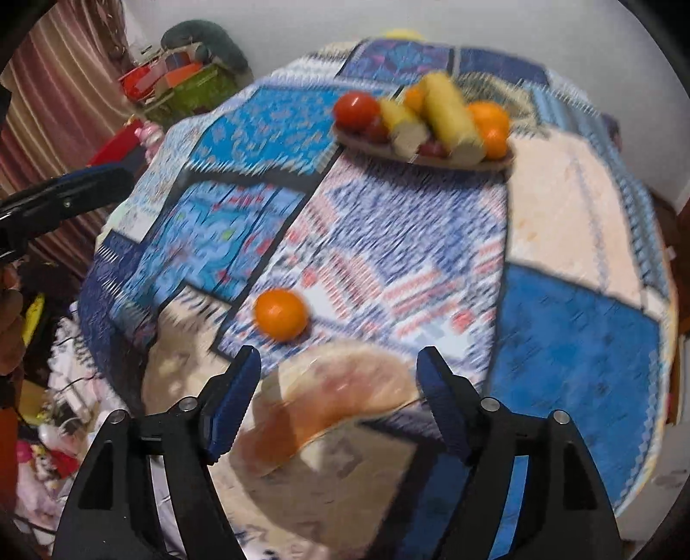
Prompt: Is pixel (284, 99) in excess of 50 centimetres from the lens?
1: Yes 2: No
Response: 2

Prompt: How far back from the lens is pixel (195, 173)?
1: 8.6 centimetres 2: 30.1 centimetres 3: 16.1 centimetres
Response: 2

Prompt: From where this photo was taken, how far away is pixel (358, 508)?
1: 18.0 centimetres 2: 56.0 centimetres 3: 10.2 centimetres 4: 31.8 centimetres
Response: 3

Prompt: Depth of pixel (536, 308) from the viewer?
1: 9.9 centimetres 2: 14.5 centimetres
Response: 2

Prompt: Depth reading at pixel (251, 425)?
1: 5.8 centimetres 2: 2.7 centimetres 3: 12.4 centimetres 4: 26.5 centimetres
Response: 3

Prompt: I want to know how far pixel (195, 173) is from pixel (536, 308).
1: 40.0 centimetres 2: 17.5 centimetres 3: 26.5 centimetres
Response: 1

